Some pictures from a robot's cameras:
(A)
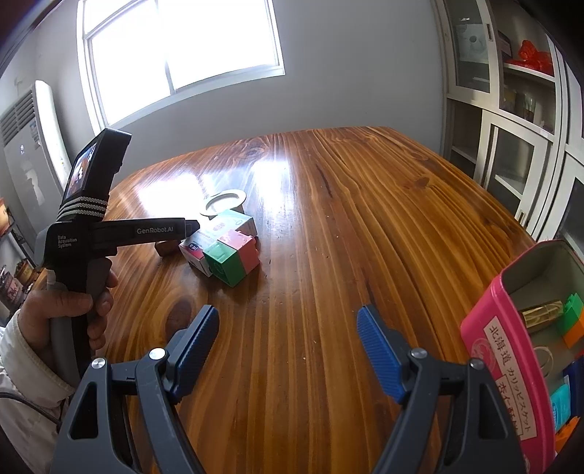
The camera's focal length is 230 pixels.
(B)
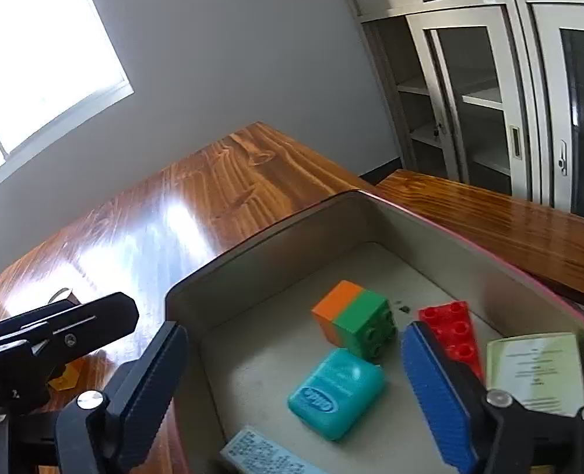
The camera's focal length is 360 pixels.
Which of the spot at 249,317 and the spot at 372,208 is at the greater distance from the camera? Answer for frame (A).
The spot at 372,208
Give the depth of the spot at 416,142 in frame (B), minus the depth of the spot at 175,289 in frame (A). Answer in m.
1.388 metres
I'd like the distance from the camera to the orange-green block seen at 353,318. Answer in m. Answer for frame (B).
~0.208 metres
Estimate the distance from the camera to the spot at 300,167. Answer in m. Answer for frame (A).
~0.392 metres
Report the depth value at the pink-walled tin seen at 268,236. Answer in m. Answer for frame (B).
~0.285 metres
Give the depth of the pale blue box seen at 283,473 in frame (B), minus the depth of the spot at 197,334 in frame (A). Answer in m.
0.061 metres
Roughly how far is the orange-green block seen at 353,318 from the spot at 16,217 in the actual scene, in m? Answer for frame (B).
~1.638 metres
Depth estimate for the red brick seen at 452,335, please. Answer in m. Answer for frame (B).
~0.181 metres
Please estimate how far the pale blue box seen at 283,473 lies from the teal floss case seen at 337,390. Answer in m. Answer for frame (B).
~0.057 metres
